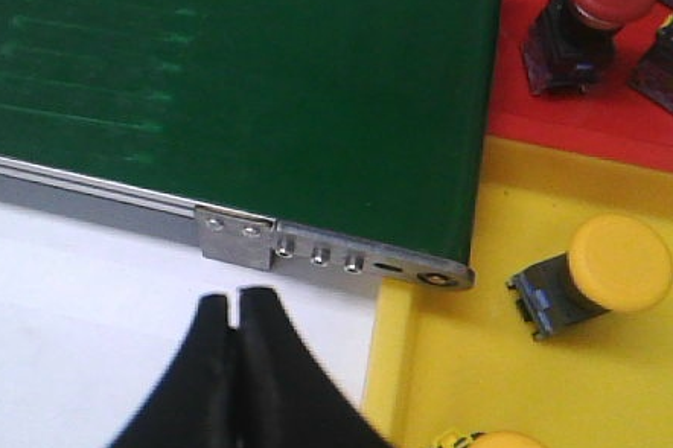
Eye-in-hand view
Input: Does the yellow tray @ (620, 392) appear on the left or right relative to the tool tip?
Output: right
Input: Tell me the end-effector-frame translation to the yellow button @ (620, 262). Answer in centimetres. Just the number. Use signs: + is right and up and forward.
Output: 14.2, -7.0, 15.3
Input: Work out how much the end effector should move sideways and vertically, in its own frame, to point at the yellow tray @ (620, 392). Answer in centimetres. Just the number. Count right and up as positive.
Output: 16.9, -15.0
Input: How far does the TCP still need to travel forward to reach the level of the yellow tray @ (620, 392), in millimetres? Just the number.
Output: 181
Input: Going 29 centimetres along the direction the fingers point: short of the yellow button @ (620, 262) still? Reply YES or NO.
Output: NO
